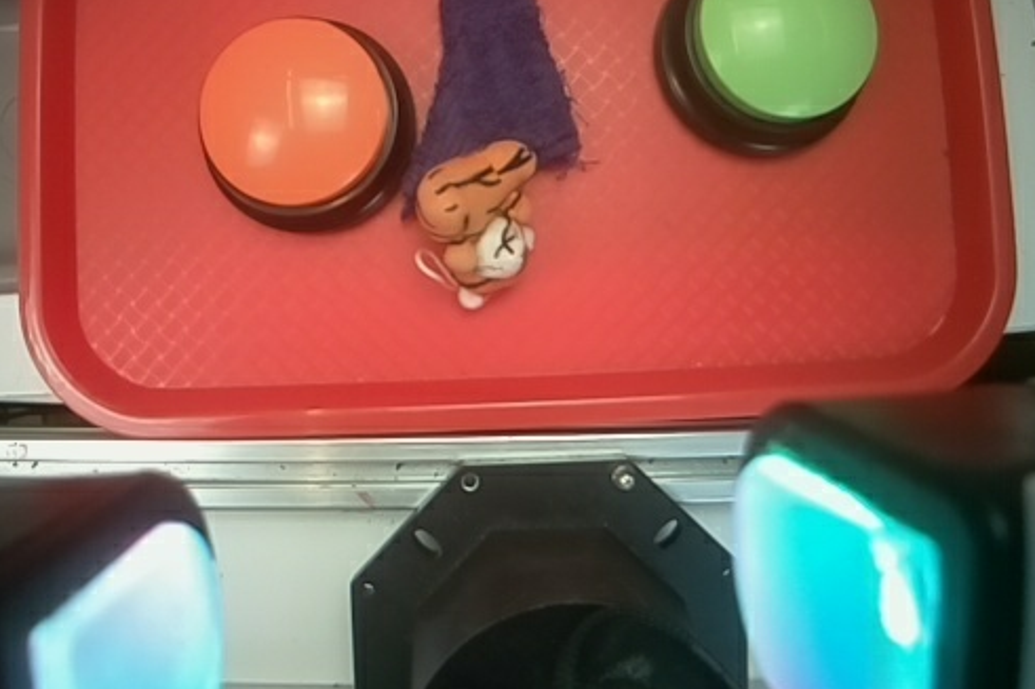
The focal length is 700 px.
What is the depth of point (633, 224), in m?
0.29
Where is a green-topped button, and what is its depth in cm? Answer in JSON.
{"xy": [783, 28], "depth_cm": 25.9}
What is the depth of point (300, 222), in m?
0.28
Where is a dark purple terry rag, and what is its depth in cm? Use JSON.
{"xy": [498, 45], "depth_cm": 28.0}
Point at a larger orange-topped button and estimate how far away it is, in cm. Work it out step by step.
Position in the image: (294, 108)
Opposite edges: (199, 124), (414, 124)
Apparent size = 414 - 199 = 215 px
Actual size ≈ 8.2 cm
Depth = focal length · actual size / apparent size = 700 · 8.2 / 215 = 26.7 cm
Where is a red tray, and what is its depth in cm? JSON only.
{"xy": [690, 277], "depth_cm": 29.1}
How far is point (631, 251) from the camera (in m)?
0.29
